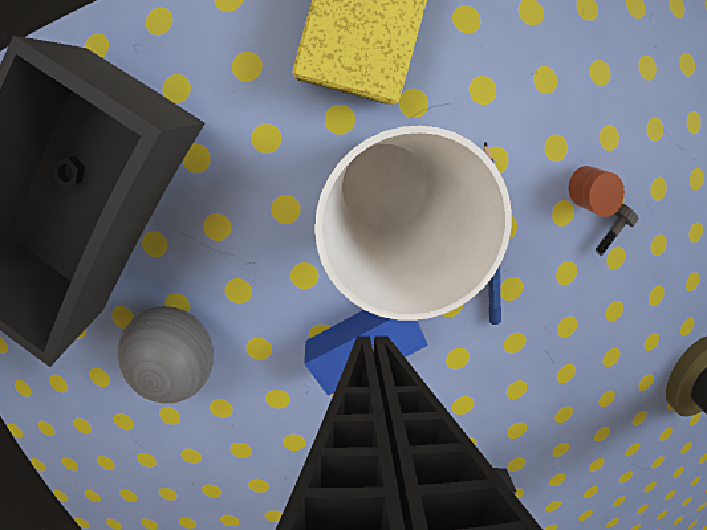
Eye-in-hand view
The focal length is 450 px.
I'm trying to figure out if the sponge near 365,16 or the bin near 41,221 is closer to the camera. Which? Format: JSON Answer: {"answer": "sponge"}
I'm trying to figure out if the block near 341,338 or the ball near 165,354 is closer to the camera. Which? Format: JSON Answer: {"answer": "ball"}
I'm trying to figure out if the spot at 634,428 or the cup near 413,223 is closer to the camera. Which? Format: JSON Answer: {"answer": "cup near 413,223"}
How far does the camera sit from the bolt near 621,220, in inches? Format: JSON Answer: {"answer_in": 11.6}
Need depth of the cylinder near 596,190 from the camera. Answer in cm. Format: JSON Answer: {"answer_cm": 26.8}
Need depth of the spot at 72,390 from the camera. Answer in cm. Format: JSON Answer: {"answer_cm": 32.7}
